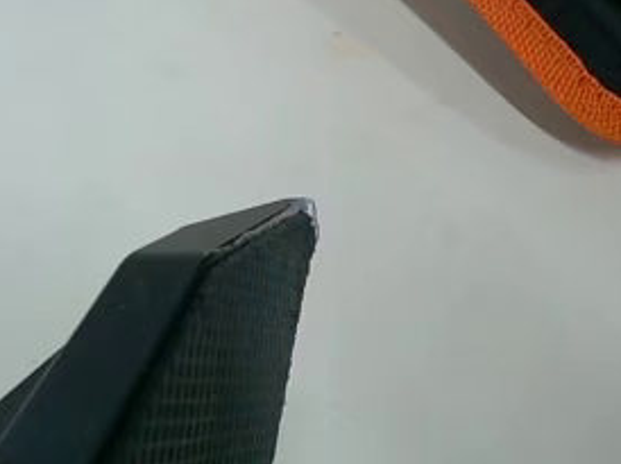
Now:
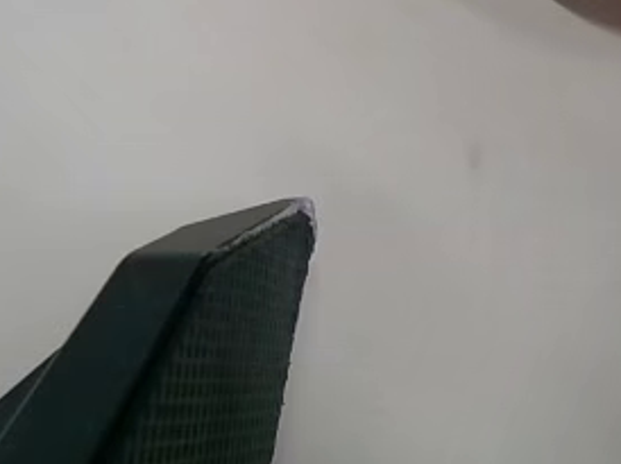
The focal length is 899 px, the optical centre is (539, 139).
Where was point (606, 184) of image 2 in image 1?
[562, 275]
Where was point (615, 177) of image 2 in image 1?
[570, 270]
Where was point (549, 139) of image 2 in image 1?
[521, 238]
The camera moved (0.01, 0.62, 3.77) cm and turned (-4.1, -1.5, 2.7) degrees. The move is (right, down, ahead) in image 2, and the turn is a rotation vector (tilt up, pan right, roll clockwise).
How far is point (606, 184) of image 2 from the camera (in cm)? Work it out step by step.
Same point in image 1: (562, 275)
Lens distortion: small
Without the rotation = (562, 275) rotated by (4.1, 1.5, -2.7) degrees = (590, 208)
Parallax in y = 208 - 184 = 24 px
Pixels from centre = 208 - 139 = 69 px
Depth = (focal length * move down - pixels from centre * move ahead) / parallax = (899 * 0.62 - 69 * 3.77) / 24 = (557.38 - 260.13) / 24 = 297.25 / 24 = 12.4 cm
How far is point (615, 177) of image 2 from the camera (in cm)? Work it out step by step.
Same point in image 1: (570, 270)
Lens distortion: small
Without the rotation = (570, 270) rotated by (4.1, 1.5, -2.7) degrees = (598, 203)
Parallax in y = 203 - 177 = 26 px
Pixels from centre = 203 - 139 = 64 px
Depth = (focal length * move down - pixels from centre * move ahead) / parallax = (899 * 0.62 - 64 * 3.77) / 26 = (557.38 - 241.28) / 26 = 316.1 / 26 = 12.2 cm
